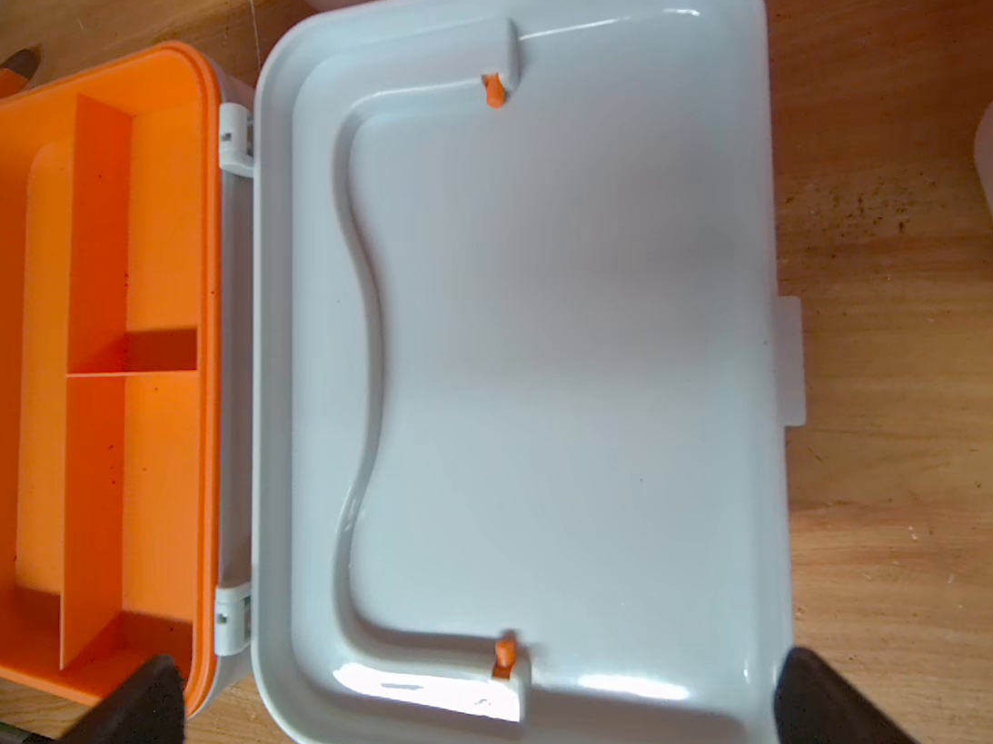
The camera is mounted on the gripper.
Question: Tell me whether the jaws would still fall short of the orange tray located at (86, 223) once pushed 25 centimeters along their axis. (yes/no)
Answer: no

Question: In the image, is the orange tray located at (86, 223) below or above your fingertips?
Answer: above

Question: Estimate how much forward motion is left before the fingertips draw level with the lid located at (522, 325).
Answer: around 4.6 inches

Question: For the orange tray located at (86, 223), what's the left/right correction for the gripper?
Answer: 6.5 inches to the left

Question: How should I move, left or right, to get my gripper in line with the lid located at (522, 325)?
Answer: right

